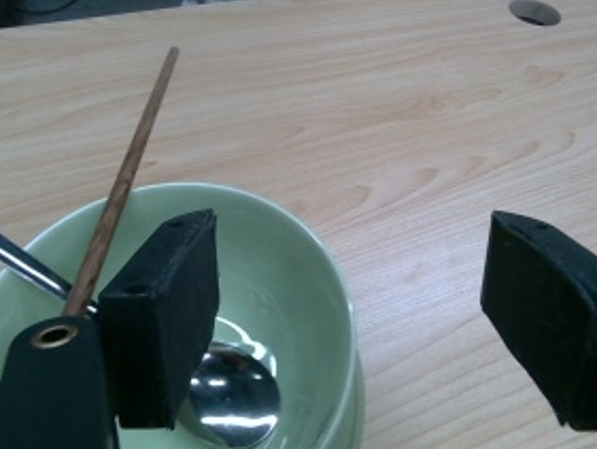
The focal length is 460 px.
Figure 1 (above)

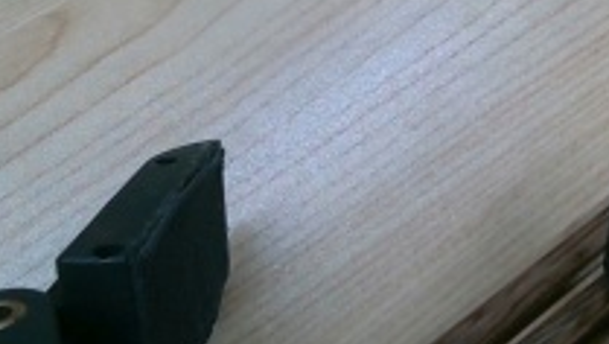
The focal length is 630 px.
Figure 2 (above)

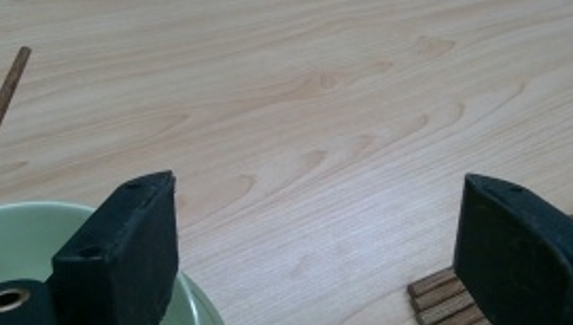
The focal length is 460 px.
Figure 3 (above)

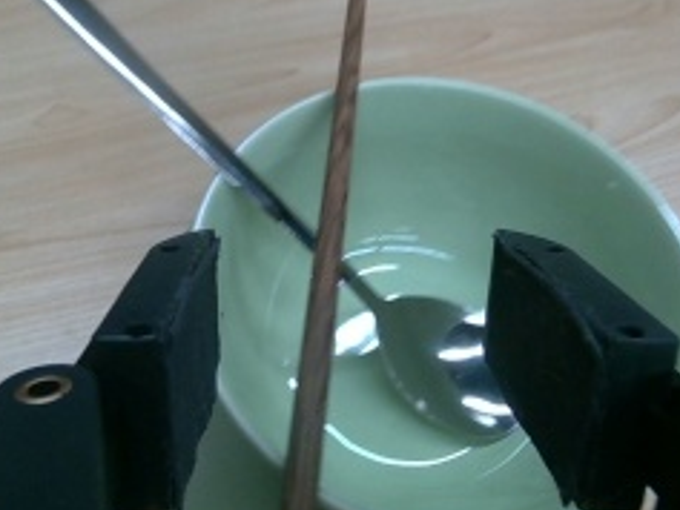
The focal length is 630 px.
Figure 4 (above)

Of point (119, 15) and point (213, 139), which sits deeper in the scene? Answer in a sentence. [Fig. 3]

Point (119, 15) lies farther out.

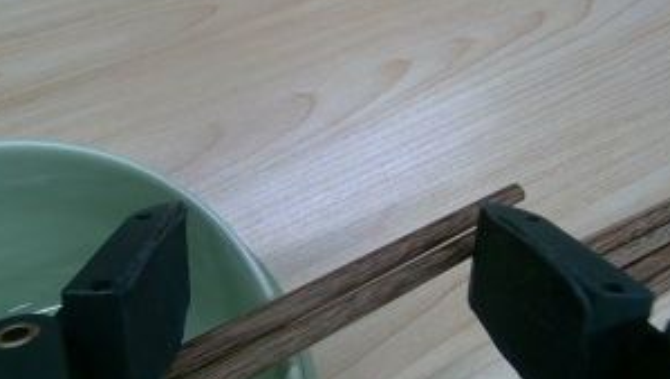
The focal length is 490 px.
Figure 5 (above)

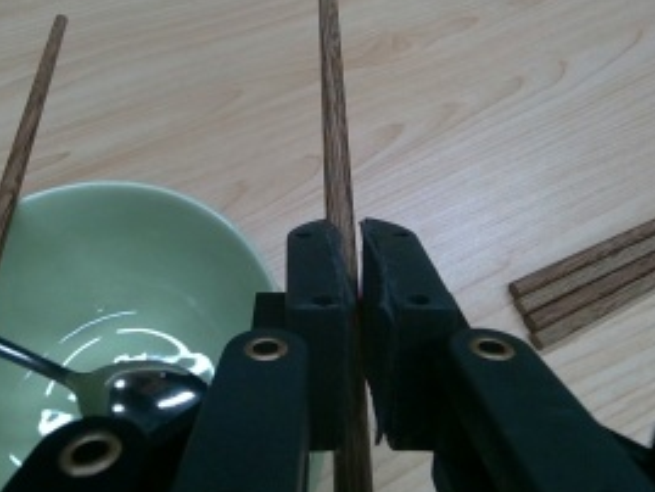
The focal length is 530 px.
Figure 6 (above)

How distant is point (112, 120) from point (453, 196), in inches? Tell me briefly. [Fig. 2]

Roughly 2.6 inches.

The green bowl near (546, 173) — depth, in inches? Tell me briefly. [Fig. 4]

7.1 inches from the camera.

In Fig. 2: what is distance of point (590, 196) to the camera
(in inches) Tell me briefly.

Maybe 4.5 inches.

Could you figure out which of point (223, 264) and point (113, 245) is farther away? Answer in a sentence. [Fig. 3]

That would be point (223, 264).

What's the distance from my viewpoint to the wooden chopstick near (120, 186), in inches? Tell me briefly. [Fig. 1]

Looks like 6.8 inches.

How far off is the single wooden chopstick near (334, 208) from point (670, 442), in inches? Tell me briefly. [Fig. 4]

Roughly 3.4 inches in a straight line.

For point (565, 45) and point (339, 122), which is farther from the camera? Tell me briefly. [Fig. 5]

Farther: point (565, 45)

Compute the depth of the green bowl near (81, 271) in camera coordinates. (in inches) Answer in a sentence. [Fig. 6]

I'd estimate 7.3 inches.

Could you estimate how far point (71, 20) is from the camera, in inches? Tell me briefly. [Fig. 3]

Roughly 13.6 inches.

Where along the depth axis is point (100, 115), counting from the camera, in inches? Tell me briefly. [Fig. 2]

4.8 inches or so.

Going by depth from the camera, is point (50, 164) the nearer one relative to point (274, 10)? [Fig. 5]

yes

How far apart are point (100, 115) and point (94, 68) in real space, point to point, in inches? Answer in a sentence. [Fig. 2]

I'd say 0.4 inches.

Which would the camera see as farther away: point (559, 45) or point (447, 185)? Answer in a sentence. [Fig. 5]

Point (559, 45) lies farther out.

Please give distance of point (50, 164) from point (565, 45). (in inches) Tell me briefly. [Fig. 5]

9.4 inches or so.

